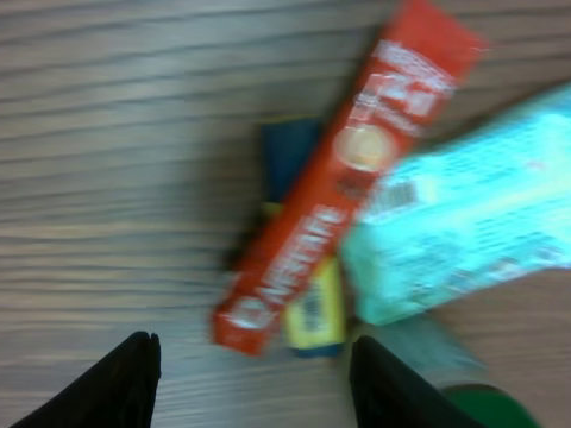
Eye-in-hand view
The red packet: still ahead of the fingertips after they advance 0.15m in the direction they face? Return a boolean.

false

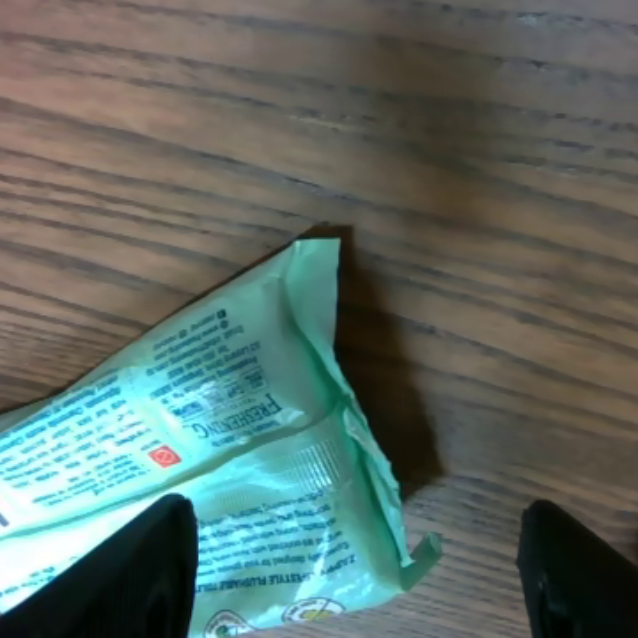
The teal packet: still ahead of the fingertips after they advance 0.018m in the direction they face? Return a boolean.

true

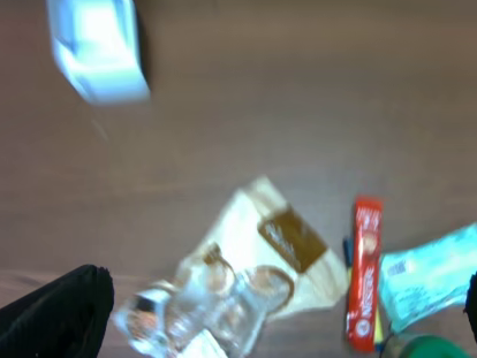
The red packet @ (369, 207): still ahead of the fingertips after they advance 0.7m in the direction they face? Return a boolean.

false

